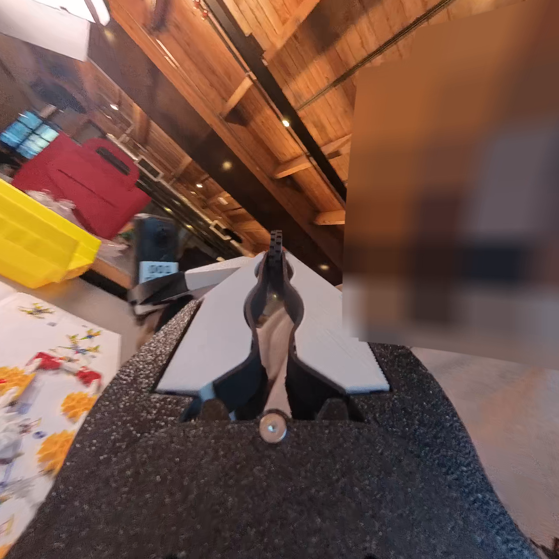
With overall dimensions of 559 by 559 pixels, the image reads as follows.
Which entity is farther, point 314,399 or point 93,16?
point 93,16

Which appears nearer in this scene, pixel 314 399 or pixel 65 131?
pixel 314 399

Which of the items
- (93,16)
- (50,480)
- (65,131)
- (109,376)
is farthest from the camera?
(65,131)

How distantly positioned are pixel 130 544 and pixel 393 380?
6.5cm

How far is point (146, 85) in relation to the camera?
11.218 ft

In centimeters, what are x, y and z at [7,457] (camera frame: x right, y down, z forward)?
(-17.0, 11.1, 14.6)

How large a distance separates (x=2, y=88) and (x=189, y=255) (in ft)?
19.924

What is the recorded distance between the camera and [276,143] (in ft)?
12.836

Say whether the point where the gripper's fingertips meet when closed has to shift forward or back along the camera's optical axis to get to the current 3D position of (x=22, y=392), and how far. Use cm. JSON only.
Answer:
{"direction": "forward", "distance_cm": 4.0}

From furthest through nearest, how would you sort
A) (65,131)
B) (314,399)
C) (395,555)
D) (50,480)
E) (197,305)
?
(65,131), (50,480), (197,305), (314,399), (395,555)

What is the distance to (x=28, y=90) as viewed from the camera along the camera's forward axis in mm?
4376

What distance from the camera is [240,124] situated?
389.3 centimetres

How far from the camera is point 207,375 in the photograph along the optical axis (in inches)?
2.64

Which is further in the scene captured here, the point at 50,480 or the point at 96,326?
the point at 96,326

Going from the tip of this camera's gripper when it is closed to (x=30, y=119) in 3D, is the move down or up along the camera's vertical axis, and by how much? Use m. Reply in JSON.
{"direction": "up", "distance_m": 2.731}

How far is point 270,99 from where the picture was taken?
8.733ft

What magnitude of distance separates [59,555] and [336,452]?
4.8 cm

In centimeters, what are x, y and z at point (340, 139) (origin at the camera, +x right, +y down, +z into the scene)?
(82.0, -187.6, 315.2)

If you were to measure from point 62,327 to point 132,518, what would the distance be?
1.284ft

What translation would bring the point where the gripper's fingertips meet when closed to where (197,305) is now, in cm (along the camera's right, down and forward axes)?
(-3.2, 2.5, -6.0)

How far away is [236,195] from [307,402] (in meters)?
4.667

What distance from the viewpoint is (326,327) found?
0.083 meters

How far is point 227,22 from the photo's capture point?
225.8 centimetres

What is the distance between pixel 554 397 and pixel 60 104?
6241 mm

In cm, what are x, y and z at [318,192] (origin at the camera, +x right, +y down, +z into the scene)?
(72.4, -160.7, 433.7)

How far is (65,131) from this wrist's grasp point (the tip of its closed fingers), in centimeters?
724.8

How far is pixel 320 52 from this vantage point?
2.421 m
